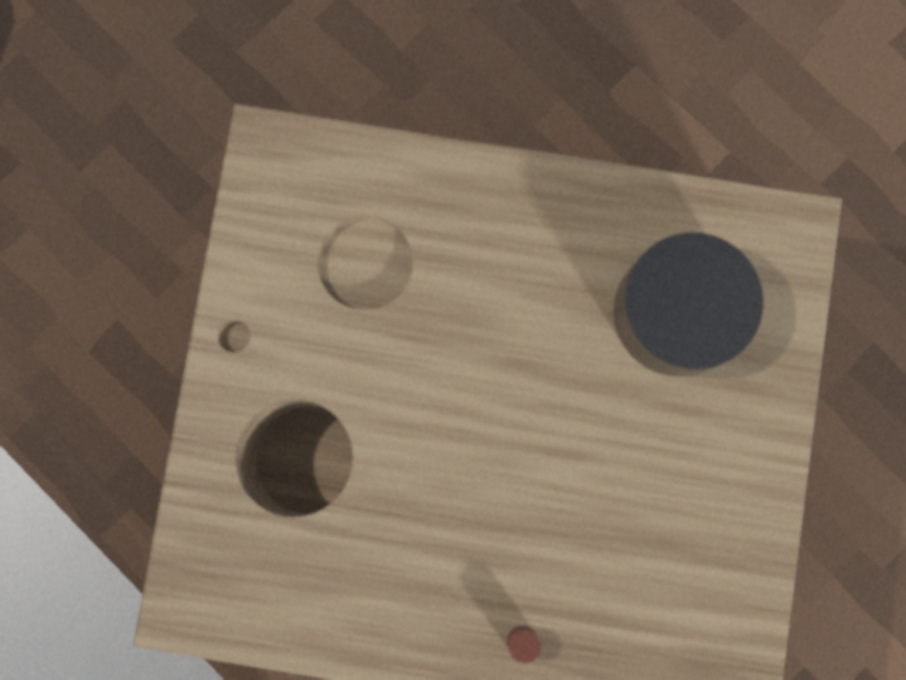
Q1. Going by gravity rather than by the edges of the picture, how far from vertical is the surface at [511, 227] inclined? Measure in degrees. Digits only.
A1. 90

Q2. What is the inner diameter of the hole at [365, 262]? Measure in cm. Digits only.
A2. 2

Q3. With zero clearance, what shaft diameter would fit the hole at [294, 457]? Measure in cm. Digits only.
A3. 2

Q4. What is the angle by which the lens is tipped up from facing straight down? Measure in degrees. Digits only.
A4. 7

